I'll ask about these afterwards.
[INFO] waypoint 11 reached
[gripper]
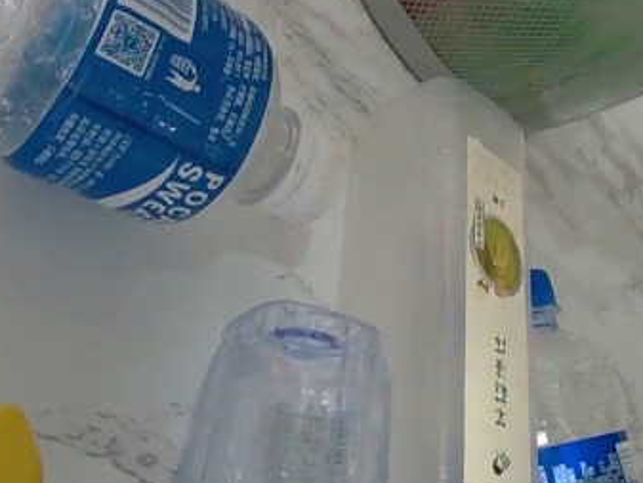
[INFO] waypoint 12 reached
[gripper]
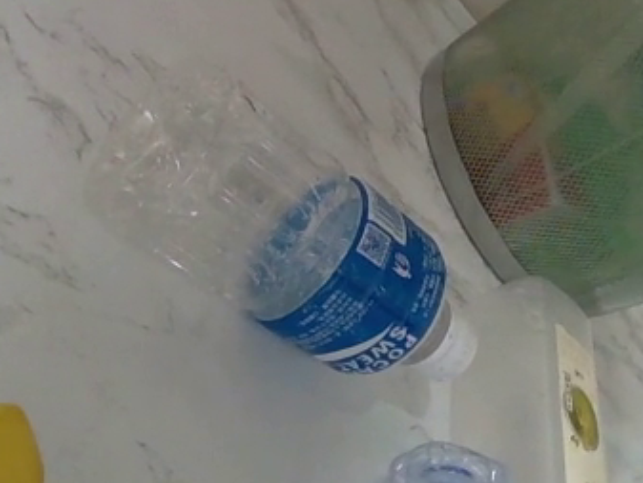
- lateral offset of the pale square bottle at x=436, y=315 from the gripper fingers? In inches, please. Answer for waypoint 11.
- right: 0.3 in
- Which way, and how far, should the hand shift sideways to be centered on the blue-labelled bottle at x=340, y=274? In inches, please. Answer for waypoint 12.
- left: 1.0 in
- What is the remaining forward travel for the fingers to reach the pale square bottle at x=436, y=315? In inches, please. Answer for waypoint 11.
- about 4.9 in
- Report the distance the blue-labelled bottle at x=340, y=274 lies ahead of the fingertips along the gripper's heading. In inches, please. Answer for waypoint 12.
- about 5.4 in
